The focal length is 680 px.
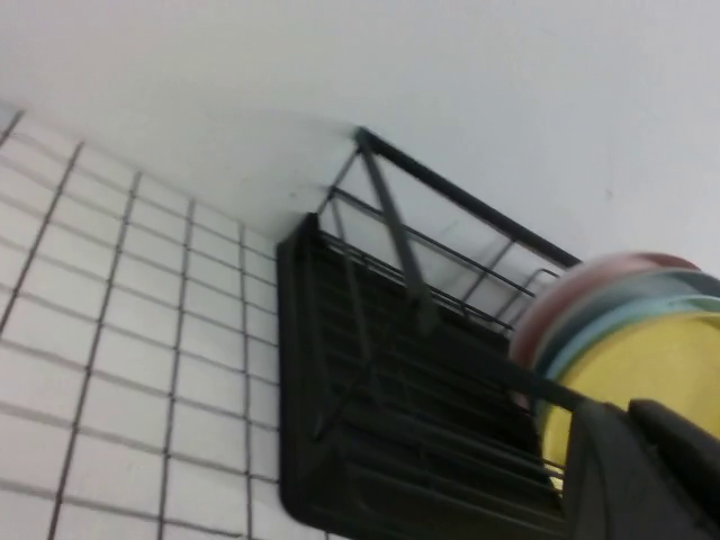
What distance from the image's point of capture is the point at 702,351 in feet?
1.676

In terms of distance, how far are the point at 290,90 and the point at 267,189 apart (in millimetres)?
94

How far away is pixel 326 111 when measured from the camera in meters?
0.590

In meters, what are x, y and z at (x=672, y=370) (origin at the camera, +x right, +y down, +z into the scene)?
(0.231, 0.070, 0.515)

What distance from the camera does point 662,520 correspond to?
78 mm

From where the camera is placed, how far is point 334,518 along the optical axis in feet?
1.329

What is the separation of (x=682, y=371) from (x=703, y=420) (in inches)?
1.85

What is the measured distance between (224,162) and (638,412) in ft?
1.773

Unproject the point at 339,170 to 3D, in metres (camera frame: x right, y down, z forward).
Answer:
(-0.021, -0.097, 0.621)

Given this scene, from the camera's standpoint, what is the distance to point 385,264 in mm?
677

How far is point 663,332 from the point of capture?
0.495 m

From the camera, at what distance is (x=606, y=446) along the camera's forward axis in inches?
3.78

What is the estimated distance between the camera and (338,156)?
615mm

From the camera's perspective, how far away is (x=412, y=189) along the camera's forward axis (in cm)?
62.8

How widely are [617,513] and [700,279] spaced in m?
0.469

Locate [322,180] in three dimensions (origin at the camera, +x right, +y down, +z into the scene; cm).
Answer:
(-3.7, -8.8, 62.6)
